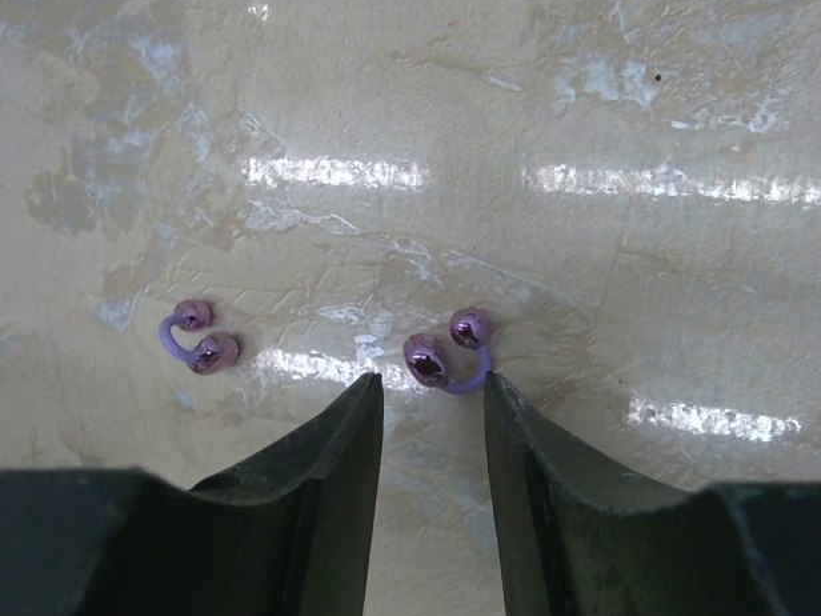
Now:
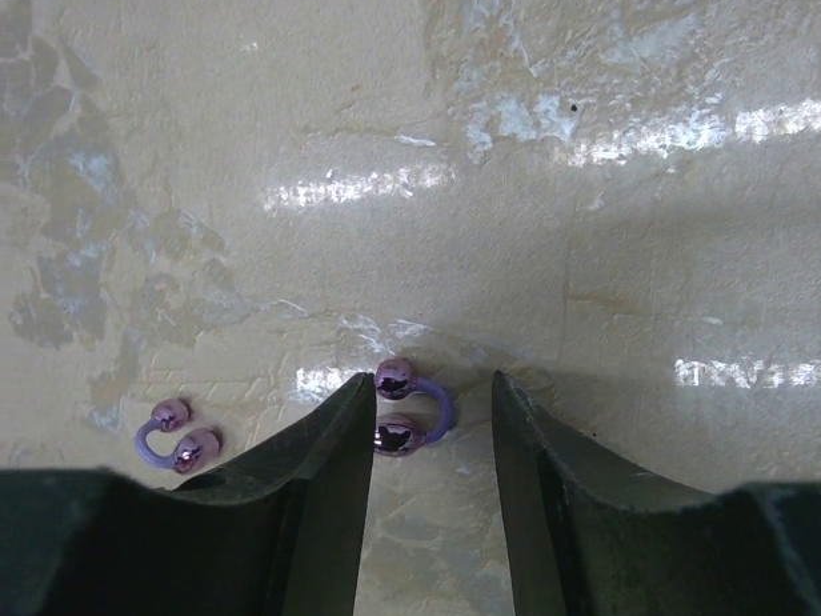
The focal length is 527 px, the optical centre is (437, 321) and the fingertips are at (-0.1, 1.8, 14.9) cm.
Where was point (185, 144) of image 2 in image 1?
[264, 48]
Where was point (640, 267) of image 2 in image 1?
[691, 231]
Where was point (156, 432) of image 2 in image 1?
[177, 328]
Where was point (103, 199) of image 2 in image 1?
[161, 88]
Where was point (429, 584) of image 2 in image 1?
[429, 513]
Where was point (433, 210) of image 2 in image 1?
[507, 150]
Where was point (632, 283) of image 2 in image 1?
[681, 245]
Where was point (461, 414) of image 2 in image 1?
[495, 349]
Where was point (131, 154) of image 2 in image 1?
[202, 48]
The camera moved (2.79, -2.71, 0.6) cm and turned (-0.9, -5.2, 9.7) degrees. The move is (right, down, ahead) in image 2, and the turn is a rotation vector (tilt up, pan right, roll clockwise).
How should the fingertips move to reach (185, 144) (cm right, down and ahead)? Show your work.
In image 1: (264, 48)
Lens distortion: small
Corrected for the turn = (264, 48) rotated by (0.9, 5.2, -9.7) degrees = (271, 74)
Disparity in x = 271 − 185 = 86 px
Pixels from centre = 271 − 437 = -166 px
Depth = (focal length × move right − pixels from centre × move ahead) ÷ disparity = (527 × 2.79 − (-166) × 0.6) ÷ 86 = (1470.33 − (-99.6)) ÷ 86 = 1569.93 ÷ 86 = 18.3 cm
Right of the camera = (x − centre x) × depth ÷ focal length = (185 − 437) × 18.3 ÷ 527 = -8.8 cm
Down from the camera = (y − centre y) × depth ÷ focal length = (144 − 321) × 18.3 ÷ 527 = -6.1 cm
Offset = (right, down, depth) − fingertips = (-8.8, -6.1, 18.3) − (-0.1, 1.8, 14.9) = (-8.7, -7.9, 3.4) cm
Would the fingertips close on that exact spot? no
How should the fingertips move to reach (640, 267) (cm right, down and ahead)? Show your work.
In image 1: (691, 231)
Lens distortion: small
Corrected for the turn = (691, 231) rotated by (0.9, 5.2, -9.7) degrees = (733, 170)
Disparity in y = 170 − 267 = -97 px
Pixels from centre = 170 − 321 = -151 px
Depth = (focal length × move down − pixels from centre × move ahead) ÷ disparity = (527 × (-2.71) − (-151) × 0.6) ÷ (-97) = (-1428.17 − (-90.6)) ÷ (-97) = -1337.57 ÷ (-97) = 13.8 cm
Right of the camera = (x − centre x) × depth ÷ focal length = (640 − 437) × 13.8 ÷ 527 = 5.3 cm
Down from the camera = (y − centre y) × depth ÷ focal length = (267 − 321) × 13.8 ÷ 527 = -1.4 cm
Offset = (right, down, depth) − fingertips = (5.3, -1.4, 13.8) − (-0.1, 1.8, 14.9) = (5.4, -3.2, -1.1) cm
Would the fingertips close on that exact spot? no
